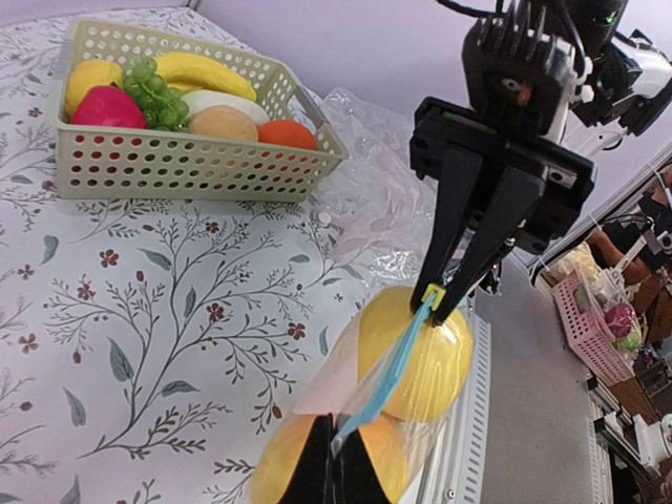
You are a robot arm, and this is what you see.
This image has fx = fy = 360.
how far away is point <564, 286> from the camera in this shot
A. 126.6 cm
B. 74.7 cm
B
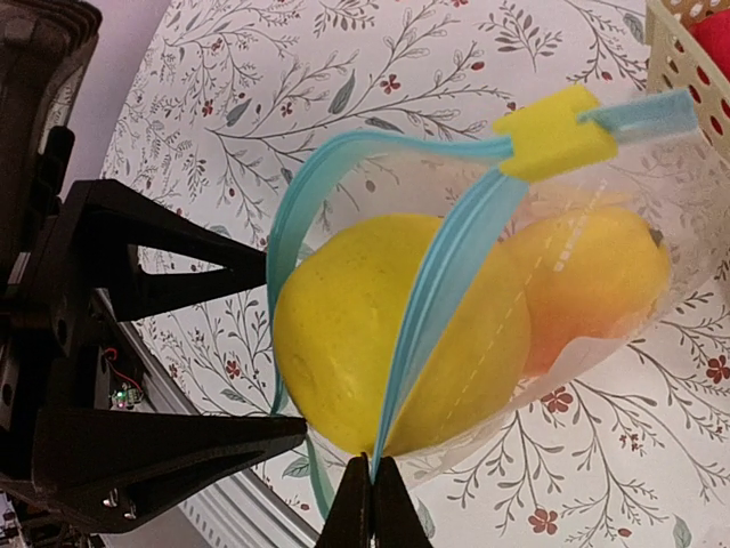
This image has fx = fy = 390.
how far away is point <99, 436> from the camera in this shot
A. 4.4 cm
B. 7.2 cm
B
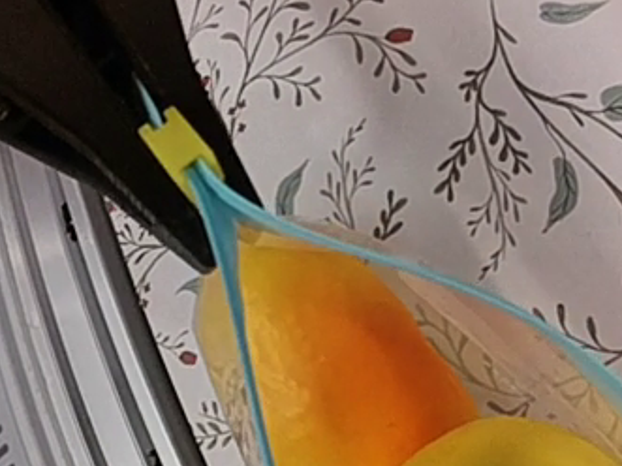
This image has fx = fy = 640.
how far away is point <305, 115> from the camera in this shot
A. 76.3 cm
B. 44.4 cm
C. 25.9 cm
C
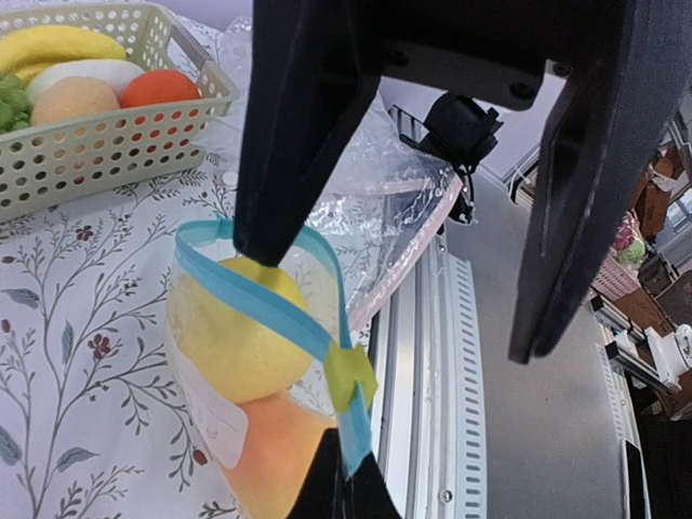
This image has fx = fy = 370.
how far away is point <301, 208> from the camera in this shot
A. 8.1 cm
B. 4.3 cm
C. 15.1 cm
A
